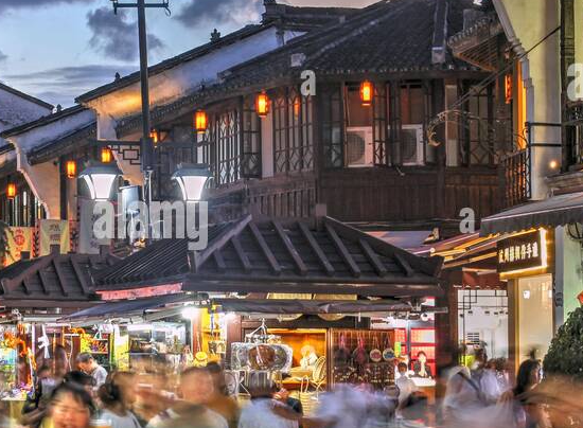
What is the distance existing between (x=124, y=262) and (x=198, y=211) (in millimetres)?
1694

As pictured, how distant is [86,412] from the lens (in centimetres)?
733

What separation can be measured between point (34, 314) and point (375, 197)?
8.15 meters

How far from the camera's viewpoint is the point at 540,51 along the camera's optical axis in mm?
22619

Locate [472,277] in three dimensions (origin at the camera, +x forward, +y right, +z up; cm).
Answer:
(2727, 338, -119)

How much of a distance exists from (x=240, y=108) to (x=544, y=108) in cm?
1224

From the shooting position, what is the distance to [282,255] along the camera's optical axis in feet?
59.9

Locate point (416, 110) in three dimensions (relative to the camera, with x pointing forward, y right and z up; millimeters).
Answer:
(30690, 2612, 2177)

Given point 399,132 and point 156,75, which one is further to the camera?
point 156,75

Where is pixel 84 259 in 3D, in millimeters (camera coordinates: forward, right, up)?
(28806, -4212, -913)

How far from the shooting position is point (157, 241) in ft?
76.9

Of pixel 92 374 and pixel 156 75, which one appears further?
pixel 156 75

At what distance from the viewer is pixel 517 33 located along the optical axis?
75.5 ft

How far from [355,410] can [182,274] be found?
5069 mm

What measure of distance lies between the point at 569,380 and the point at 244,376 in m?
10.9

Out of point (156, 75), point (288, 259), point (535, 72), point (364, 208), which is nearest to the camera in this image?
point (288, 259)

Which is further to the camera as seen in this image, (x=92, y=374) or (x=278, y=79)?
(x=278, y=79)

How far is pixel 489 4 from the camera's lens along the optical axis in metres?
26.5

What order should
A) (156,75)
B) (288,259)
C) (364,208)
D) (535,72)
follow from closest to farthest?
(288,259)
(535,72)
(364,208)
(156,75)

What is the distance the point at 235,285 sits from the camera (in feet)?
56.9

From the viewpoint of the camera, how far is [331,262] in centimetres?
1830

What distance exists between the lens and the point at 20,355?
31.3 metres

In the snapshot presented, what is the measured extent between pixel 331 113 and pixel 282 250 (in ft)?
42.0
